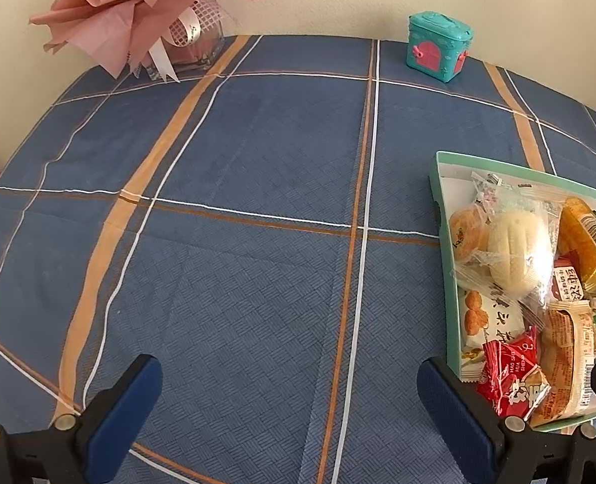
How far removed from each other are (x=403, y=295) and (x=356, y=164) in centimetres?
13.2

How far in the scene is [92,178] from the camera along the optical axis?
306 millimetres

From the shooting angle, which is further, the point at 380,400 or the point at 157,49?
the point at 157,49

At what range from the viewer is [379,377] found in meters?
0.187

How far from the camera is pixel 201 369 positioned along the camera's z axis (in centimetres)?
19.6

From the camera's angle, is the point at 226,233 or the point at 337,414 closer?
the point at 337,414

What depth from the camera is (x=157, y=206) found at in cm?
27.3

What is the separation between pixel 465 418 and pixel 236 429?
0.158 meters

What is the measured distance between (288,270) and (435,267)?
11.5 centimetres

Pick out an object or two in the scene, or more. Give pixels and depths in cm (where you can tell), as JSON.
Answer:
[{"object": "tray", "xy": [446, 210]}, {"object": "teal toy box", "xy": [436, 44], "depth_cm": 31.7}]

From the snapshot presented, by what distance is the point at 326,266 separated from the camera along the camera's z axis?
232 millimetres

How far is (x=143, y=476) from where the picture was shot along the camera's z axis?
0.501ft

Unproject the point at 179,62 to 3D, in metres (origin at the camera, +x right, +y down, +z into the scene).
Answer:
(-0.183, -0.288, 0.401)

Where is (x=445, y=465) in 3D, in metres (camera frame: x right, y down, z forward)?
(0.101, 0.146, 0.147)

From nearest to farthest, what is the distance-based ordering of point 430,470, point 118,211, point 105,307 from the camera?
1. point 430,470
2. point 105,307
3. point 118,211

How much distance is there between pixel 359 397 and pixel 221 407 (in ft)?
0.306

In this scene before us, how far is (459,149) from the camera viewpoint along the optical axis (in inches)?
11.25

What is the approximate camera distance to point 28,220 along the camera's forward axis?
28.9 cm
